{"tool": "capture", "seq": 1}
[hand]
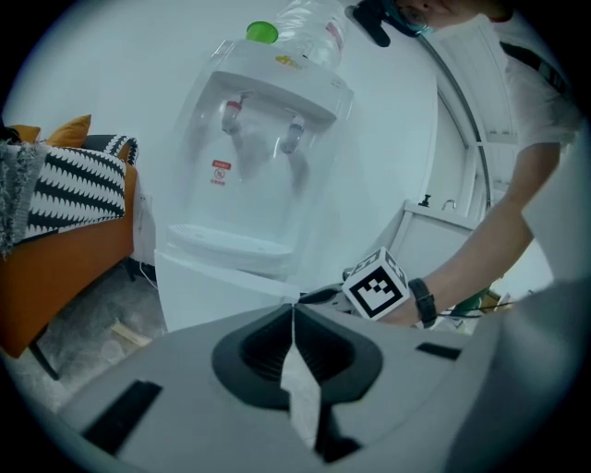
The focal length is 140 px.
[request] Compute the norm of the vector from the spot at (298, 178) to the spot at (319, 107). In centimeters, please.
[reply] Taking depth into account, the spot at (298, 178) and the spot at (319, 107) are 14.6 centimeters apart.
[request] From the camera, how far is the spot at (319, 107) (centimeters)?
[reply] Measured from the camera, the spot at (319, 107) is 20.3 centimeters away.
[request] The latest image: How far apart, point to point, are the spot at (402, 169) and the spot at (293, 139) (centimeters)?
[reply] The 3D distance between the spot at (402, 169) and the spot at (293, 139) comes to 83.0 centimeters.
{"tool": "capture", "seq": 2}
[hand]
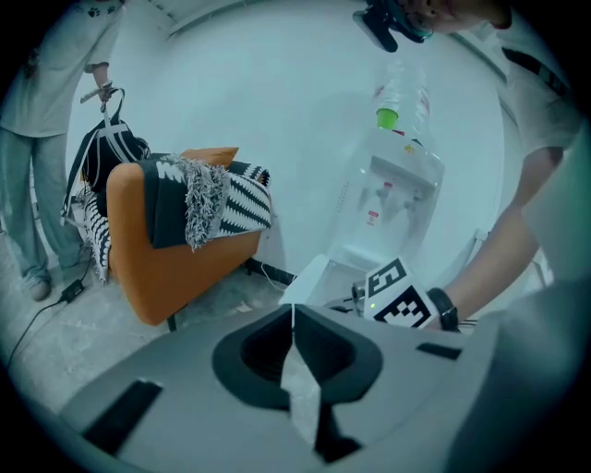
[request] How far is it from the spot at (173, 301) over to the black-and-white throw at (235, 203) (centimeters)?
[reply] The distance separating the spot at (173, 301) and the black-and-white throw at (235, 203) is roughly 33.4 centimeters.
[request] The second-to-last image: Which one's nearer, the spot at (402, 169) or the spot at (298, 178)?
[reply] Between the spot at (402, 169) and the spot at (298, 178), the one closer to the camera is the spot at (298, 178).
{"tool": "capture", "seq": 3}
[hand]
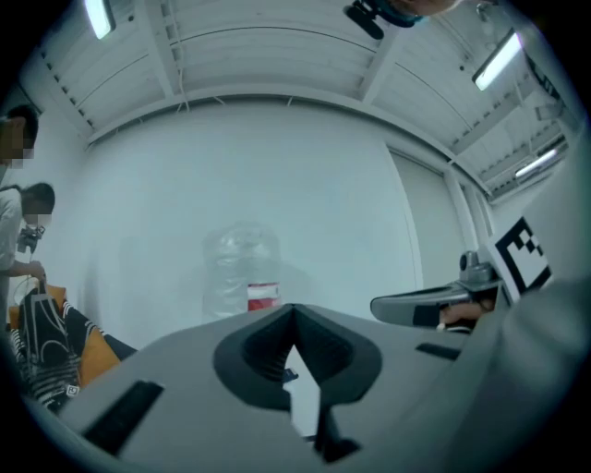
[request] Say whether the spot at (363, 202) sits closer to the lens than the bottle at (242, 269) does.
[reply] No.
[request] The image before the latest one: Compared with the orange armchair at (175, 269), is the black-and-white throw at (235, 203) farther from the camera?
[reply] Yes.
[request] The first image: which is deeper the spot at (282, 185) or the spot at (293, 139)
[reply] Of the spot at (282, 185) and the spot at (293, 139), the camera is farther from the spot at (282, 185).
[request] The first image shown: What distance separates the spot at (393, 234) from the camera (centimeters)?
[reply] Measured from the camera, the spot at (393, 234) is 80.0 centimeters away.
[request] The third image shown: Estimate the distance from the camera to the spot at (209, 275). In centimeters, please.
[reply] In camera coordinates, the spot at (209, 275) has a depth of 35.4 centimeters.
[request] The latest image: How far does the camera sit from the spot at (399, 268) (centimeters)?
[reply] The spot at (399, 268) sits 76.2 centimeters from the camera.
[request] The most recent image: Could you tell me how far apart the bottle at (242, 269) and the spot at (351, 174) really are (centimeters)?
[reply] As the crow flies, the bottle at (242, 269) to the spot at (351, 174) is 93.4 centimeters.
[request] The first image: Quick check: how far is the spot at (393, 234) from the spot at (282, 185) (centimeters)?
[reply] The actual distance between the spot at (393, 234) and the spot at (282, 185) is close to 86.2 centimeters.
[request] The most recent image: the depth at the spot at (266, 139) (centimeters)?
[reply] Relative to the camera, the spot at (266, 139) sits at a depth of 88.8 centimeters.
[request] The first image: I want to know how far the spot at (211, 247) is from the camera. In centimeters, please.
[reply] Seen from the camera, the spot at (211, 247) lies at a depth of 21.0 centimeters.
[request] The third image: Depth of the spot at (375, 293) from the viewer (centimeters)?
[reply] The picture puts the spot at (375, 293) at a depth of 69.3 centimeters.
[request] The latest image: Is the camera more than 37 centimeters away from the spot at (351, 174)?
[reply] Yes.
